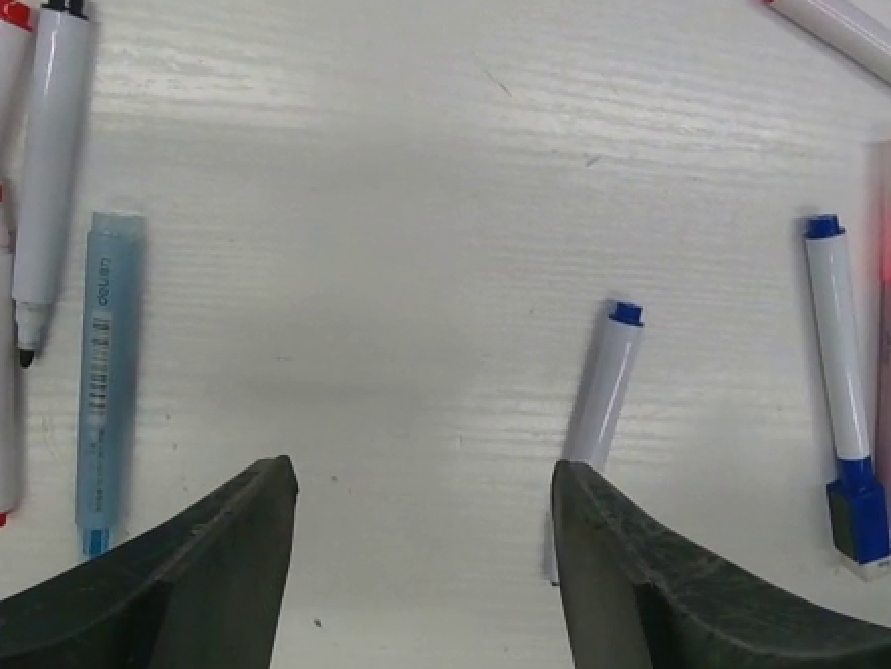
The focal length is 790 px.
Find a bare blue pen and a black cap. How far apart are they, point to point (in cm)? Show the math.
Bare blue pen: at (113, 258), depth ≈ 18.7 cm
Black cap: at (65, 1), depth ≈ 17.2 cm
Offset in the image plane ≈ 5.5 cm
Depth offset = 18.7 − 17.2 = 1.5 cm
Straight-line distance = √(offset in the image plane² + depth offset²) = √(5.5² + 1.5²) = 5.7 cm
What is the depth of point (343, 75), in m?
0.190
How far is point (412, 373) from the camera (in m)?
0.213
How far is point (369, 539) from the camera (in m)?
0.224
